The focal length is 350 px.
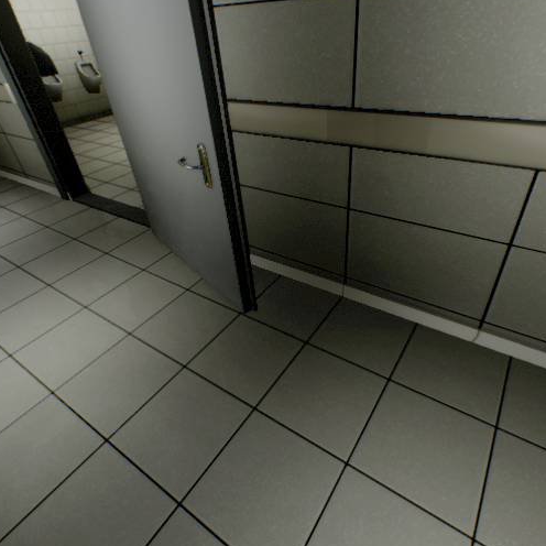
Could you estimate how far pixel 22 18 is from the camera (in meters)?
6.09

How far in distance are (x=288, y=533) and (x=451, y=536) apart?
60 centimetres

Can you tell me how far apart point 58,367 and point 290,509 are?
5.04 ft

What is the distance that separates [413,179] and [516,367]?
1124mm

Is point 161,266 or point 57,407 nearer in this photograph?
point 57,407

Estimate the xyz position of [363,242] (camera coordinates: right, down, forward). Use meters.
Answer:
(0.54, -0.18, 2.06)

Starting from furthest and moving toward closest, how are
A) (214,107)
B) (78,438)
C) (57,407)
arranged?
(57,407), (78,438), (214,107)

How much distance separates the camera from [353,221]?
202cm

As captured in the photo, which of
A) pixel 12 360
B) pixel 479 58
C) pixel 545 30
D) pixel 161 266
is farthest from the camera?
pixel 161 266

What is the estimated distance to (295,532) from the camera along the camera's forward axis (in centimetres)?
133

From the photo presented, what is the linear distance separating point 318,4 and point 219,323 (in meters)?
1.76

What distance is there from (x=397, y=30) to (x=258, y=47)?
2.38ft

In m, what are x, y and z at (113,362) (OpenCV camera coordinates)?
(-0.92, 0.52, 2.08)

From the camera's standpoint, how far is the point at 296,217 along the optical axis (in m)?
2.26

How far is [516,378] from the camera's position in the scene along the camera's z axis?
5.77ft

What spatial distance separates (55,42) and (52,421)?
24.5 ft

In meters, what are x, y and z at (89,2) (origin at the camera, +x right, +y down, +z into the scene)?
(-1.06, -1.56, 2.06)

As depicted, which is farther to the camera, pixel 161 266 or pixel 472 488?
pixel 161 266

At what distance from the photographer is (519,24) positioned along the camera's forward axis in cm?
119

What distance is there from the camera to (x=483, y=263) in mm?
1710

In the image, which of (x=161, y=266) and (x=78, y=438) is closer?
(x=78, y=438)

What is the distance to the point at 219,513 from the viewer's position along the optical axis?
4.62 feet

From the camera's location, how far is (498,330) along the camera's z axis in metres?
1.86
